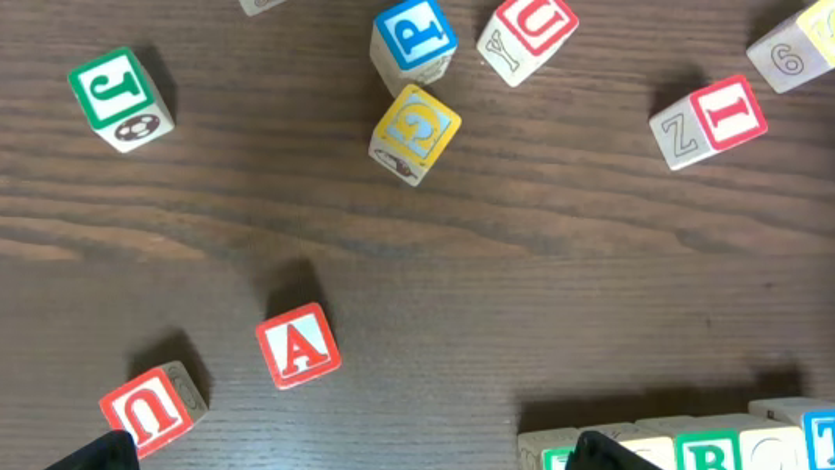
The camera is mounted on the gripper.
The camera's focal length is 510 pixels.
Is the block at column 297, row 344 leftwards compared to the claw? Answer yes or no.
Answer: Yes
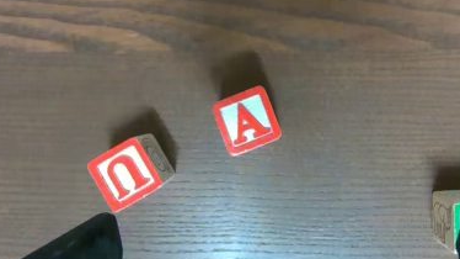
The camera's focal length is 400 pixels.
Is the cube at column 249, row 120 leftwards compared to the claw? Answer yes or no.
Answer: Yes
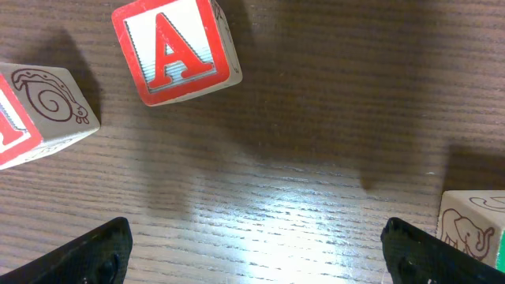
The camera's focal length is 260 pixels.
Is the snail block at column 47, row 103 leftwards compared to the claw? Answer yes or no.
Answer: Yes
